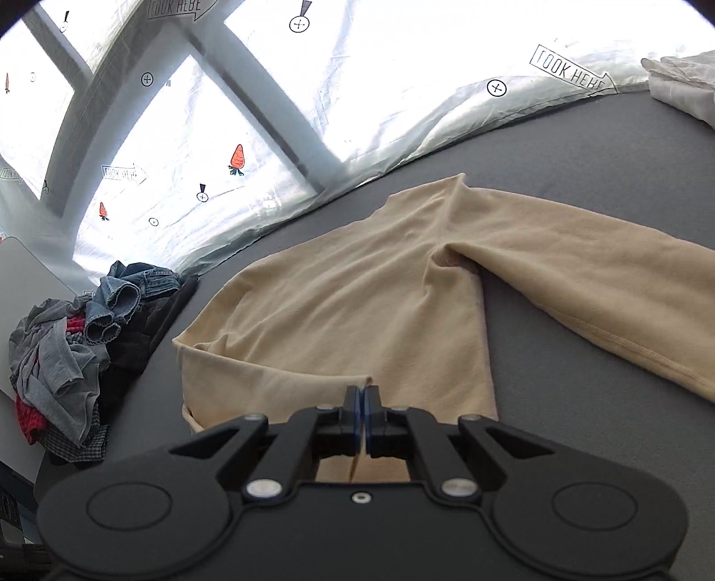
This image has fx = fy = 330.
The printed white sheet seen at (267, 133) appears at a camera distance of forty-seven centimetres.
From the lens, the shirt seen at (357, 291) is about thirty-two centimetres away.
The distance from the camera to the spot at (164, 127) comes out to forty-six centimetres.
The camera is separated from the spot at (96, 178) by fifty-five centimetres.
